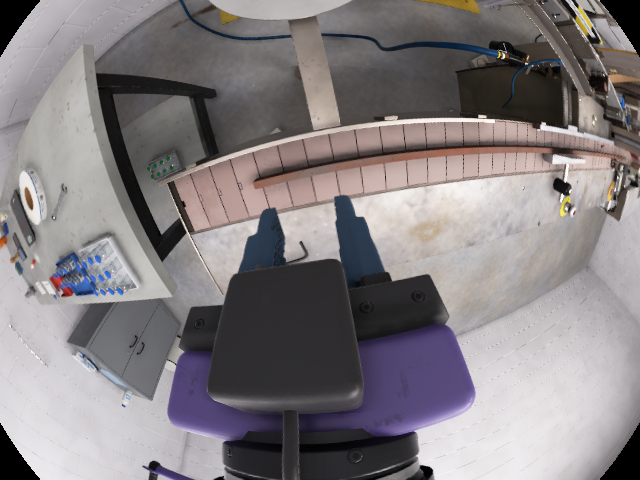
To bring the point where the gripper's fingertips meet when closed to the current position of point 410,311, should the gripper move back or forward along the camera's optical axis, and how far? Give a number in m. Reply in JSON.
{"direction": "back", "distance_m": 0.094}

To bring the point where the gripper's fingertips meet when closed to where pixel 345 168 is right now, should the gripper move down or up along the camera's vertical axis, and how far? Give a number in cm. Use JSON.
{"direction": "up", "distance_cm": 8.4}

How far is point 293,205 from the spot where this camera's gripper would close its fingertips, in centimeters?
19.8

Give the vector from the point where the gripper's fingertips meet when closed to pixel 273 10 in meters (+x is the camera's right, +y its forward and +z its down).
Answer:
(-0.051, 0.013, -0.278)

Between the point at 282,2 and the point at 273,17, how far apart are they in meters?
0.027

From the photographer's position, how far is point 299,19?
196 mm

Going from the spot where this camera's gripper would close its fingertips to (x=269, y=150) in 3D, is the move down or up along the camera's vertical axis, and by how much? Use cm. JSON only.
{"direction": "up", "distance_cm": 11.5}

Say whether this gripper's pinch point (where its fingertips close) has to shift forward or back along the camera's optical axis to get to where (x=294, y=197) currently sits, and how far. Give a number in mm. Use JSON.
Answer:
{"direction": "forward", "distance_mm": 184}

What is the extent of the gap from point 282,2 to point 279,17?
2.6cm

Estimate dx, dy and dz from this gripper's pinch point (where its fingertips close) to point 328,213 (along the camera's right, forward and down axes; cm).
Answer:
(2.2, 20.1, -2.7)

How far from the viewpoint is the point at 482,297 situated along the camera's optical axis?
189.5 centimetres

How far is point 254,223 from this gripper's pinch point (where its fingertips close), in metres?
0.228

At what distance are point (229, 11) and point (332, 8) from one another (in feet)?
0.446

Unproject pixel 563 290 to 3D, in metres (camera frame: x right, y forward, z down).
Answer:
(3.996, 1.975, 0.829)

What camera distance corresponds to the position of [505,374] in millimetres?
1555

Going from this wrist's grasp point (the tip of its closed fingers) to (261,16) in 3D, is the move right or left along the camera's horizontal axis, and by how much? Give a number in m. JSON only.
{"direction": "left", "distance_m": 0.066}

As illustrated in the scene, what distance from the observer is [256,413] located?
42 millimetres

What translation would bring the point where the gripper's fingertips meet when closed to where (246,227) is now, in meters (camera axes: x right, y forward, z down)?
(-0.117, 0.207, -0.006)

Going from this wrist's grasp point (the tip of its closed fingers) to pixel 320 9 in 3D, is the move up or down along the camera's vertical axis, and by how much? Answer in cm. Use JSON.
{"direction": "up", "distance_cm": 27.8}

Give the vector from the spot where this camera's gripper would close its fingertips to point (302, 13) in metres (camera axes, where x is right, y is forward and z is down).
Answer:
(-0.014, 0.018, -0.271)
